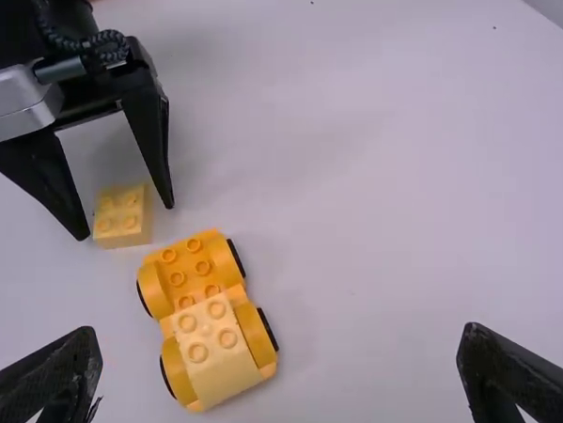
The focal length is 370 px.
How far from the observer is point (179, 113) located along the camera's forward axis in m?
0.305

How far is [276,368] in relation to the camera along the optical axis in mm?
213

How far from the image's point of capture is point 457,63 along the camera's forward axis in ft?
1.067

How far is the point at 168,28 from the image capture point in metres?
0.355

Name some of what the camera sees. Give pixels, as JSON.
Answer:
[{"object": "braided black cable", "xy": [99, 45]}]

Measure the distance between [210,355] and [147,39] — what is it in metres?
0.305

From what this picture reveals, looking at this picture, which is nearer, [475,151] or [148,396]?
[148,396]

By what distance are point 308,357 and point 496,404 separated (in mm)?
144

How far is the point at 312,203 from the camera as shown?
0.864ft

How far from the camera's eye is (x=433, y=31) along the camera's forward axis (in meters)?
0.346

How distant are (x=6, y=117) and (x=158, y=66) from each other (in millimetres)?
209

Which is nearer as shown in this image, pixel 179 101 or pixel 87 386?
pixel 87 386

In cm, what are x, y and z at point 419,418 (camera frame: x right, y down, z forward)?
(7.5, 11.3, 20.0)

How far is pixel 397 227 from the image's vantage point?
253 mm

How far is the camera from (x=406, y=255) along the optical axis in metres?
0.244

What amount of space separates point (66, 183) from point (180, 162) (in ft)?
0.276

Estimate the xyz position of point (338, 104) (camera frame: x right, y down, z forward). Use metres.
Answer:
(0.047, -0.088, 0.305)

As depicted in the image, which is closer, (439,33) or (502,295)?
(502,295)
